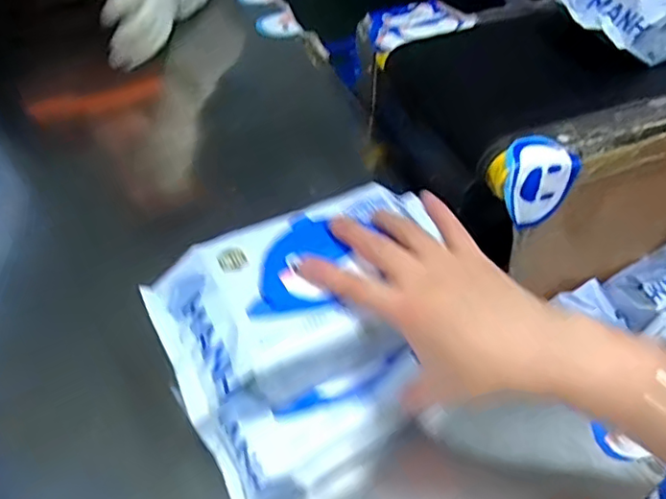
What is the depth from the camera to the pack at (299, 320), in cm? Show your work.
Opposite edges: (158, 338), (441, 238)
Actual size across the line of sight ~ 20.9 cm
Size in pixels = sqrt((441 - 158)**2 + (338 - 238)**2) = 300 px
Focal length ~ 600 px
Depth = focal length * actual size / size in pixels = 600 * 20.9 / 300 = 41.8 cm
